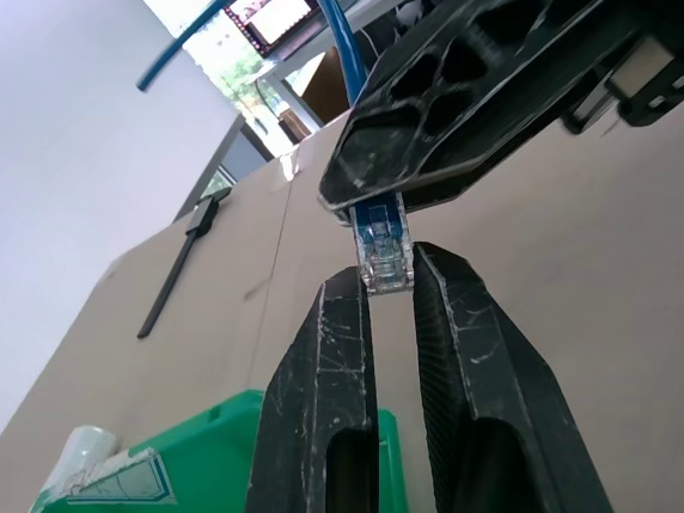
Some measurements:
**Question:** In terms of distance from the camera, by what margin does the spot at pixel (x=275, y=203) exceed the spot at pixel (x=231, y=293)?
A: 20.0 cm B: 4.2 cm C: 9.2 cm
**Answer:** C

**Question:** In terms of distance from the camera, by what margin does the spot at pixel (x=573, y=127) exceed the spot at pixel (x=453, y=295)?
A: 7.5 cm B: 1.6 cm C: 4.5 cm D: 2.7 cm
**Answer:** D

**Question:** In terms of distance from the camera, by what margin does the spot at pixel (x=175, y=324) exceed the spot at pixel (x=394, y=153)?
A: 18.3 cm B: 26.5 cm C: 38.4 cm
**Answer:** C

**Question:** Report the depth value at the spot at pixel (x=482, y=310).
A: 12.4 cm B: 7.1 cm
**Answer:** B

**Question:** Give the 3D distance separating the spot at pixel (x=231, y=293) and the spot at pixel (x=175, y=324).
A: 7.8 cm B: 4.2 cm
**Answer:** A

